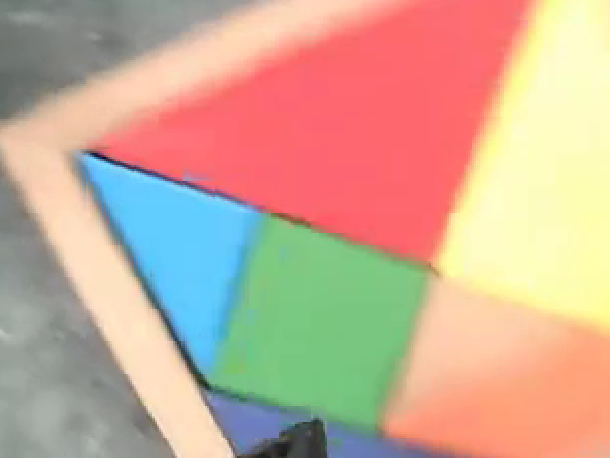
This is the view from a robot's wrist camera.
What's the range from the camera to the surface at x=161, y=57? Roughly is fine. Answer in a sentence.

From the viewpoint of this photo, the surface at x=161, y=57 is 17cm away.

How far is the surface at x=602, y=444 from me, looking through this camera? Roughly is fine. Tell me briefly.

The camera is separated from the surface at x=602, y=444 by 18cm.

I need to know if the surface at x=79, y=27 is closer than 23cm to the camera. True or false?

True.

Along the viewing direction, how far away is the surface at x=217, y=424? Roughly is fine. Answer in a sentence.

The distance between the camera and the surface at x=217, y=424 comes out to 18cm.

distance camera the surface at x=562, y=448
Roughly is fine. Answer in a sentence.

From the viewpoint of this photo, the surface at x=562, y=448 is 18cm away.

